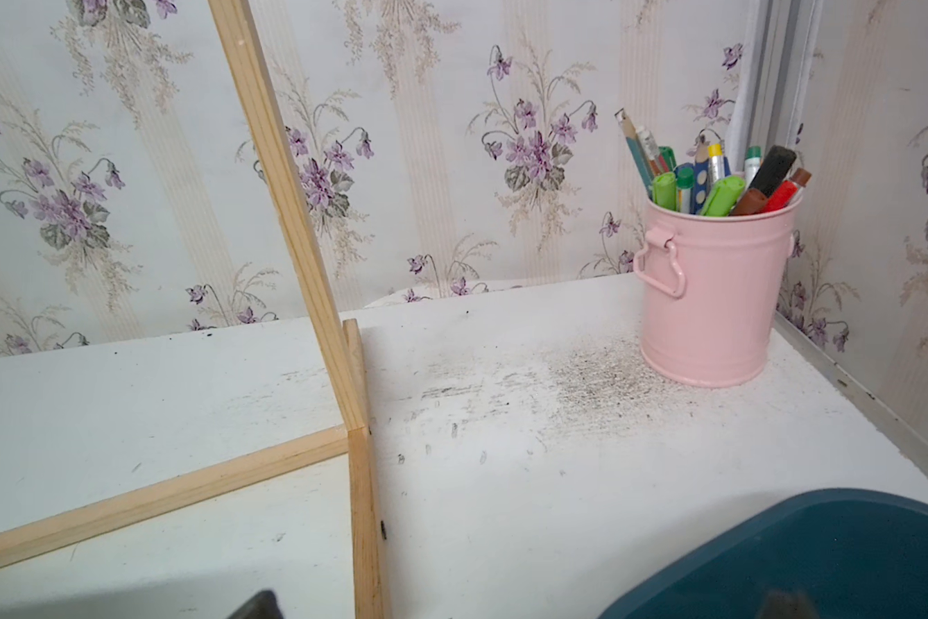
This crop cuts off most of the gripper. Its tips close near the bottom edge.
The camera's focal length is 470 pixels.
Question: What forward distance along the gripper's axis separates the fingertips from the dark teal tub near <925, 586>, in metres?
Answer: 0.057m in the pointing direction.

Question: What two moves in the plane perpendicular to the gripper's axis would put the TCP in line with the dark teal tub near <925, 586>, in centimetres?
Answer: Go 15.0cm to the right and 6.1cm down.

